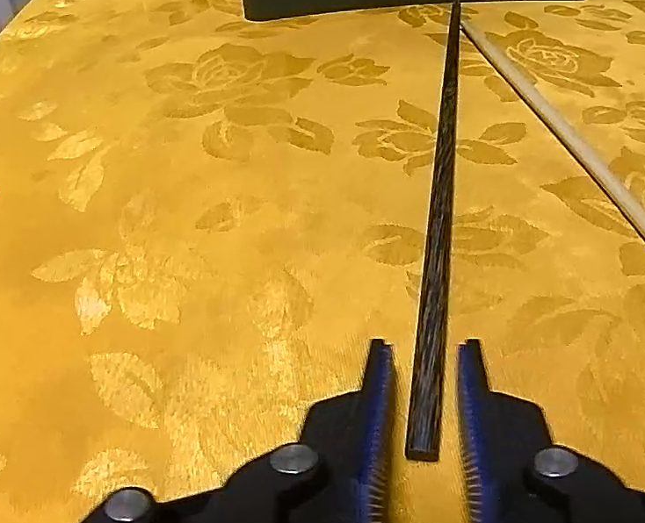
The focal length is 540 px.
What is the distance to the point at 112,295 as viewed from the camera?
0.157 m

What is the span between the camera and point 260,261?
16.1 cm

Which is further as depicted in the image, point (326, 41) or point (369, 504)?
point (326, 41)

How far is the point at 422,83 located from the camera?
0.218 metres

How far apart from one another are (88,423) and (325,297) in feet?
0.246

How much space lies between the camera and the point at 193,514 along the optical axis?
7.3 cm

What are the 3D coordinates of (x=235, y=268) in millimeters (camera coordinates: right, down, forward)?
(-26, 2, 160)

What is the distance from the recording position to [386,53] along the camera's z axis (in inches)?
9.33

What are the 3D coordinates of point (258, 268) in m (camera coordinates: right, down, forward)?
(-0.019, 0.002, 0.159)

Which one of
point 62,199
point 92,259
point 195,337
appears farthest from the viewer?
point 62,199

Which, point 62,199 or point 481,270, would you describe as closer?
point 481,270

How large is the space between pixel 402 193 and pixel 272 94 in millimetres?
83

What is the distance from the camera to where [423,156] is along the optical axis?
0.186 metres

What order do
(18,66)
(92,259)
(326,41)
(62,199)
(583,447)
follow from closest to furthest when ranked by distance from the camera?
(583,447)
(92,259)
(62,199)
(326,41)
(18,66)

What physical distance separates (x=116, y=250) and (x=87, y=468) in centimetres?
7.3

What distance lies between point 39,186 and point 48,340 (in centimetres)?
7.9

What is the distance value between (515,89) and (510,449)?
0.173 metres

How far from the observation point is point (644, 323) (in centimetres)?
13.1

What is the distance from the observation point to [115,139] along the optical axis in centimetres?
21.1

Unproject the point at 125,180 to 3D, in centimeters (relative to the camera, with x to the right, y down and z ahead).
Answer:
(-7.5, -2.9, 19.3)

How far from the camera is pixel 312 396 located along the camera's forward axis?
13.0 cm

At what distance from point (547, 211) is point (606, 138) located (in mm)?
54
